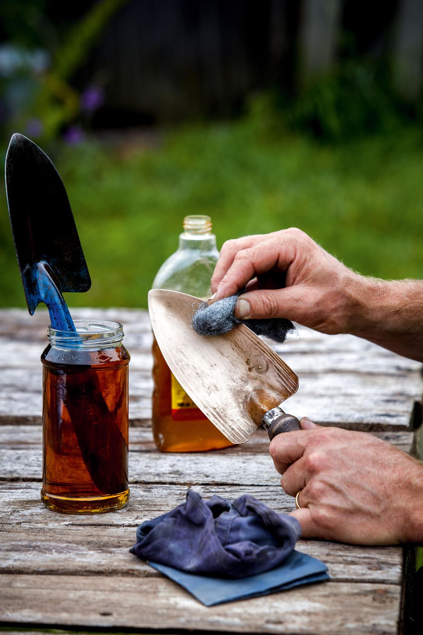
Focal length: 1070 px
Q1. Given the plastic oil bottle at [167, 390] and the blue crumpled rag at [227, 549], return the one closer to the camera.
A1. the blue crumpled rag

Q2. Given the glass mason jar at [85, 418] and the surface at [294, 276], return the one closer to the camera.
A2. the glass mason jar at [85, 418]

Q3. Given the surface at [379, 455] and the surface at [309, 293], return the one closer to the camera.
A3. the surface at [379, 455]

